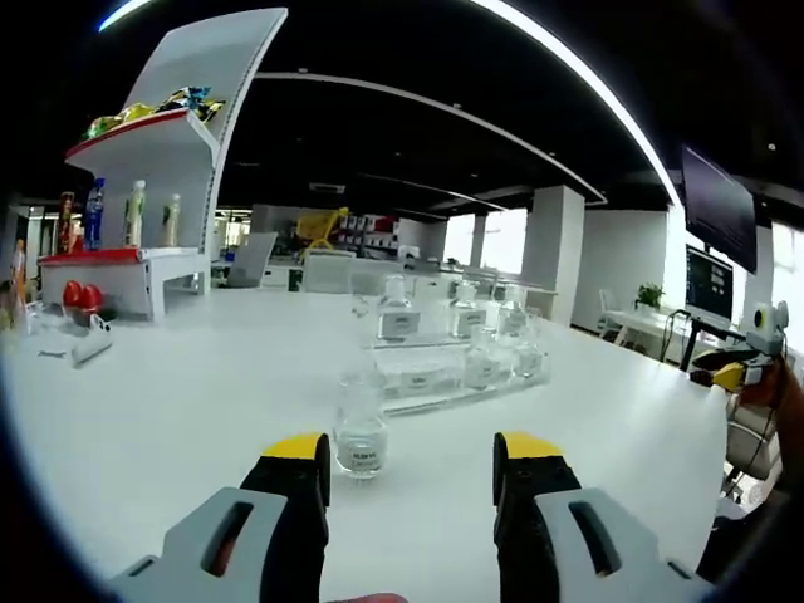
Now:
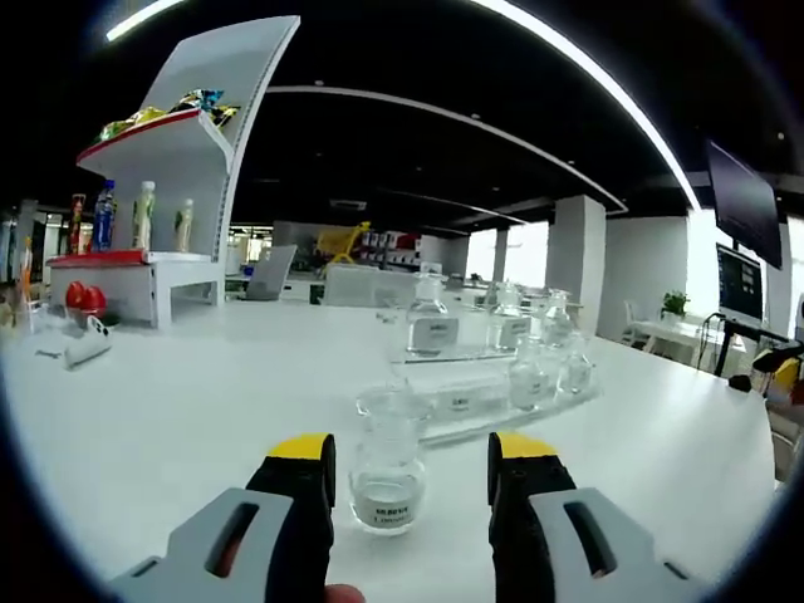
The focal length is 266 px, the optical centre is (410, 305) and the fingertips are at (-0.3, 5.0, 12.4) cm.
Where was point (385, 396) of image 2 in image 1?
[357, 374]
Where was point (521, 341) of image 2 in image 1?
[476, 331]
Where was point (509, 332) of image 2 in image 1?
[465, 323]
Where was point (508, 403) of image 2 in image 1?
[461, 383]
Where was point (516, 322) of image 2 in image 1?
[472, 314]
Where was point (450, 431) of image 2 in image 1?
[410, 404]
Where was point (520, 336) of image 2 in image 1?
[475, 326]
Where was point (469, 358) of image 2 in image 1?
[429, 344]
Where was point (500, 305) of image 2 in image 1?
[459, 299]
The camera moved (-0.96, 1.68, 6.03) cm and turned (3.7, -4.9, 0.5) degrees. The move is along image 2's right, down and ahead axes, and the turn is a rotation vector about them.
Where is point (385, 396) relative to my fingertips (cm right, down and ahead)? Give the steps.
Same point in image 1: (357, 374)
Lens distortion: small
Corrected for the turn = (357, 374) rotated by (-3.7, 4.9, -0.5) degrees = (380, 392)
Disparity in x = 380 − 385 = -5 px, too small to triangulate
Estimated depth ≈ 13.1 cm
Right of the camera ≈ -1.3 cm
Down from the camera ≈ 4.7 cm
From the fingertips = (right, down, depth) − fingertips = (-1.3, 4.7, 13.1) − (-0.3, 5.0, 12.4) = (-1.0, -0.3, 0.7) cm
Between the fingers? maybe
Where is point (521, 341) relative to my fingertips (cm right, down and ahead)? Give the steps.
Same point in image 1: (476, 331)
Lens distortion: too large to triangulate
Estimated depth ≈ 30.2 cm
Right of the camera ≈ 13.6 cm
Down from the camera ≈ 4.3 cm
From the fingertips = (right, down, depth) − fingertips = (13.6, 4.3, 30.2) − (-0.3, 5.0, 12.4) = (13.9, -0.7, 17.8) cm
Between the fingers? no
